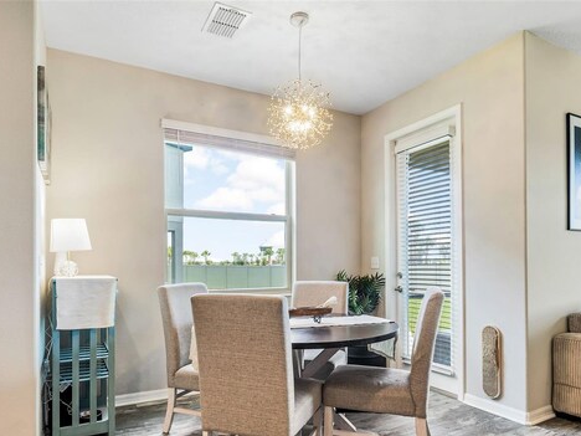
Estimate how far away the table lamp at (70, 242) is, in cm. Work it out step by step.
Endpoints: (70, 218), (70, 276)
Actual size ≈ 39.3 cm
Size in pixels = 276 - 218 = 58 px
Focal length ≈ 400 px
Distance from the camera = focal length × actual size / size in pixels = 400 × 39.3 / 58 = 271.0 cm
